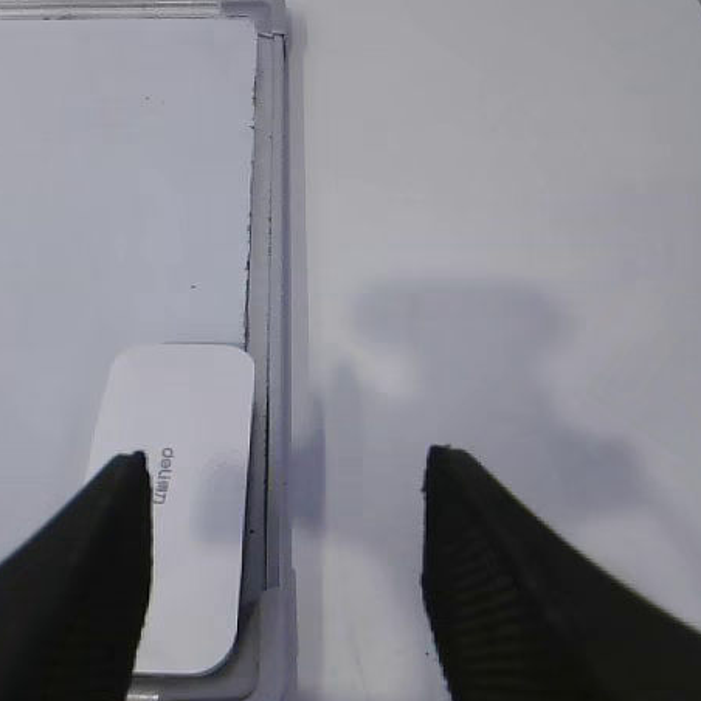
depth of the eraser
Tell me briefly. Maybe 28.2 centimeters.
Left of the end effector or right of it, where's the eraser? Tell me briefly. Left, no doubt.
